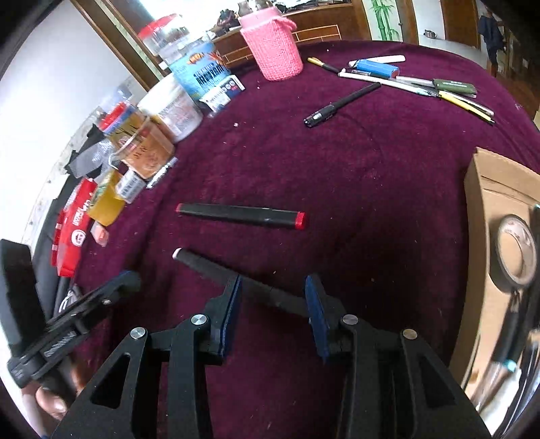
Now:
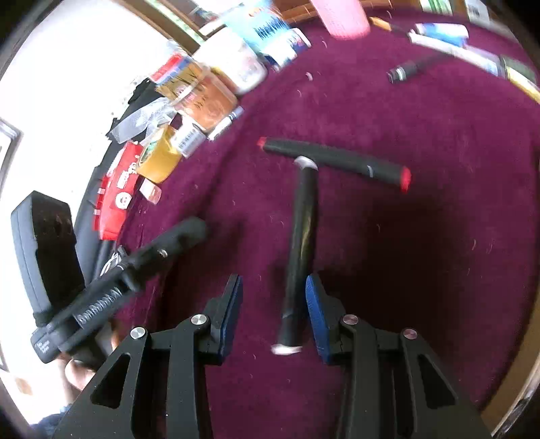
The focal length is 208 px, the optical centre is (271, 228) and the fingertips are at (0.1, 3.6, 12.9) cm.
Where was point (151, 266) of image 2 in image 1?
[97, 312]
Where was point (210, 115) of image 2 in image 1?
[148, 165]
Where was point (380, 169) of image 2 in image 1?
[276, 217]
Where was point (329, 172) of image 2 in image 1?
[235, 224]
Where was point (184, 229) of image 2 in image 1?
[122, 281]
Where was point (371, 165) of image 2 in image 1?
[268, 215]
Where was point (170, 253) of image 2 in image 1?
[112, 303]
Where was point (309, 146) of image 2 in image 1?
[217, 204]
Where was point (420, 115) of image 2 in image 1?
[328, 158]
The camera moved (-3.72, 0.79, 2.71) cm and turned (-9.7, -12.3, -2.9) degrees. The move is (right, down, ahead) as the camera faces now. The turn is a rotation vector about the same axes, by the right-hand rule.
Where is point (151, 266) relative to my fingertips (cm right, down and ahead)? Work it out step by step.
In image 1: (97, 312)
Lens distortion: too large to triangulate
Depth by eye ≈ 11.5 cm
Right of the camera ≈ -7.6 cm
Down from the camera ≈ 2.4 cm
From the fingertips = (right, down, depth) - fingertips = (-7.6, 2.4, 11.5) - (0.1, 3.6, 12.9) = (-7.7, -1.2, -1.4) cm
Between the fingers? no
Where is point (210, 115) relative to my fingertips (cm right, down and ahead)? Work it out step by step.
In image 1: (148, 165)
Lens distortion: too large to triangulate
Depth by eye ≈ 26.7 cm
Right of the camera ≈ -9.0 cm
Down from the camera ≈ -16.7 cm
From the fingertips = (right, down, depth) - fingertips = (-9.0, -16.7, 26.7) - (0.1, 3.6, 12.9) = (-9.1, -20.3, 13.8) cm
Between the fingers? no
